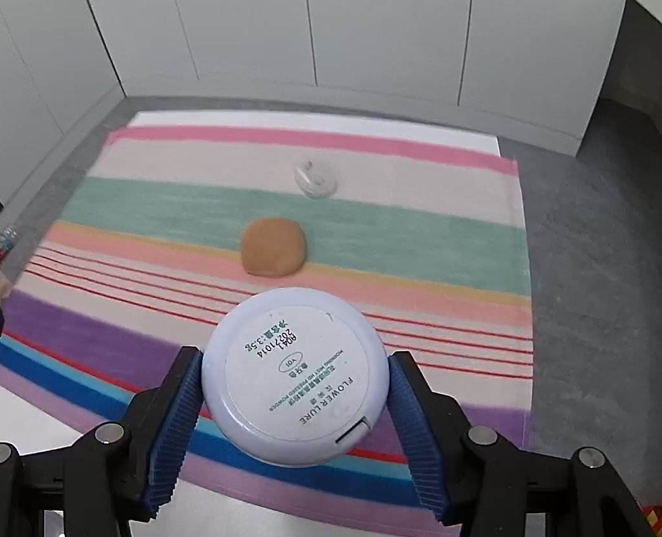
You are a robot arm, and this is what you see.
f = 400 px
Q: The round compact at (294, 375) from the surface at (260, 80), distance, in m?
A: 1.375 m
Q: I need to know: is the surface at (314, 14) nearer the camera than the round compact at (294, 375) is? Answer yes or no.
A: no
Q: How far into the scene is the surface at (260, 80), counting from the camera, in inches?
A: 50.2 in
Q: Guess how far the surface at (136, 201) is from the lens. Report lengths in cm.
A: 43.8 cm
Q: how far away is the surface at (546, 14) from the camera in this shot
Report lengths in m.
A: 0.787 m
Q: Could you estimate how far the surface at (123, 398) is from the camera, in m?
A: 0.303 m
